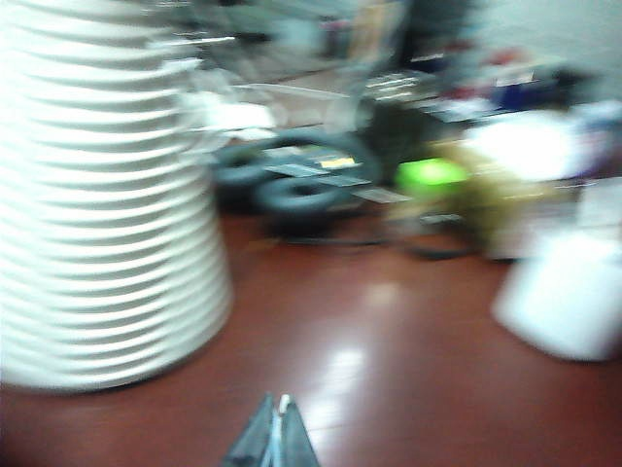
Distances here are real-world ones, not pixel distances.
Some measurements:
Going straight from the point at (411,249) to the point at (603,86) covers 138.6 centimetres.
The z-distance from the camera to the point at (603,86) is 147.4 centimetres.
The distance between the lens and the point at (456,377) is 33.8 centimetres.
